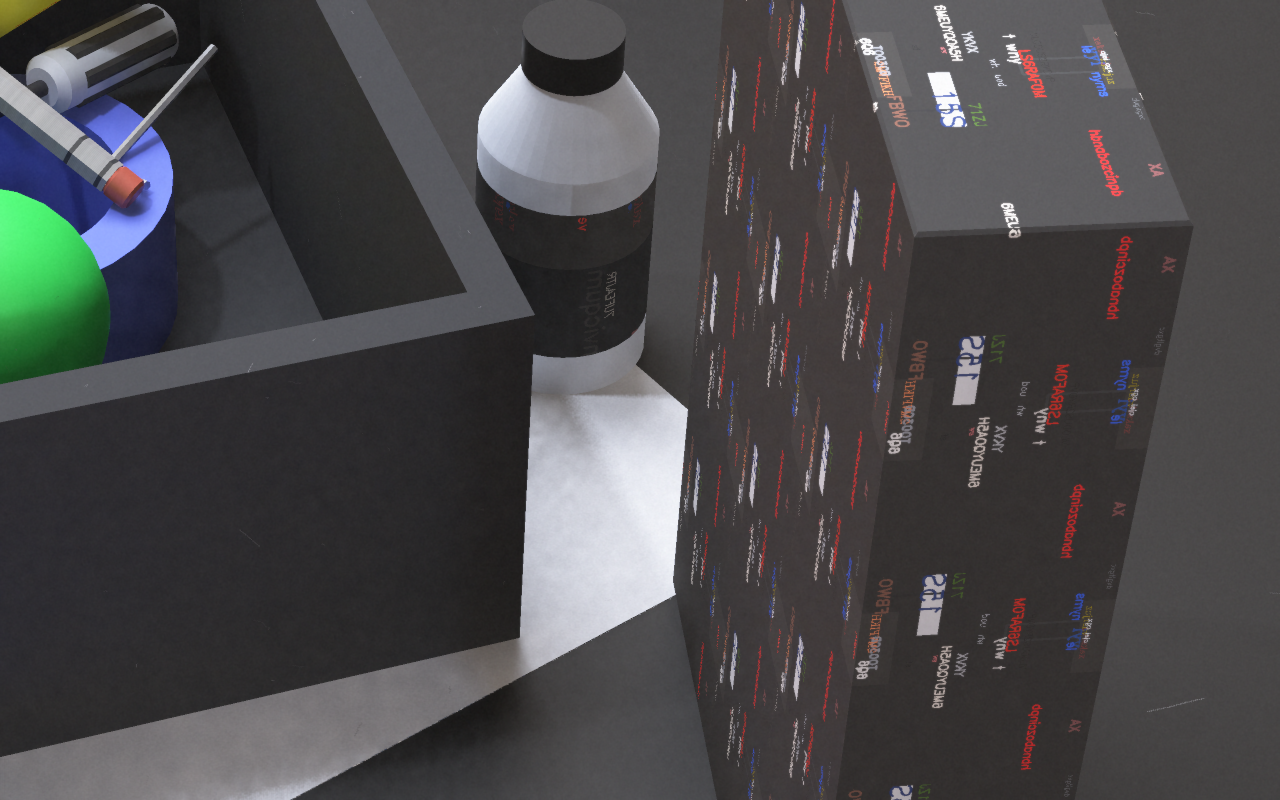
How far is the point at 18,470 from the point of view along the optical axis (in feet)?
2.88

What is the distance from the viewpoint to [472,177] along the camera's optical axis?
1.14m

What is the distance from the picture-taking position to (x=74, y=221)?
1.10 m

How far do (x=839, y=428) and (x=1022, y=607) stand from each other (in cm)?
5.5

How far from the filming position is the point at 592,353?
1.06 metres

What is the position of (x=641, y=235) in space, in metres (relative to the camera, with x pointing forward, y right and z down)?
(1.041, 0.000, -0.049)

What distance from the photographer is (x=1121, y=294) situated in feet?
2.25

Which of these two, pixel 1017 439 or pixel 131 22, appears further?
pixel 131 22

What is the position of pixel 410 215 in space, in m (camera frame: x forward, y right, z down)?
(0.953, -0.063, -0.050)

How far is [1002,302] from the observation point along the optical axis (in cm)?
68.3

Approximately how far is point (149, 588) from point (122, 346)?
14.2 cm

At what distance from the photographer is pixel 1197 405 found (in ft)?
3.54

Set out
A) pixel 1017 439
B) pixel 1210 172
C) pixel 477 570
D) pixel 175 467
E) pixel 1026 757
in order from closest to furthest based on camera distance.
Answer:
pixel 1017 439 < pixel 1026 757 < pixel 175 467 < pixel 477 570 < pixel 1210 172

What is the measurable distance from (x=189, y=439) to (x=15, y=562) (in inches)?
2.20

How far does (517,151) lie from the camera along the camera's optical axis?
1014 millimetres

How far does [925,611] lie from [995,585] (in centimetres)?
1.6

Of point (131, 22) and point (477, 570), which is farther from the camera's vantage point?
point (131, 22)
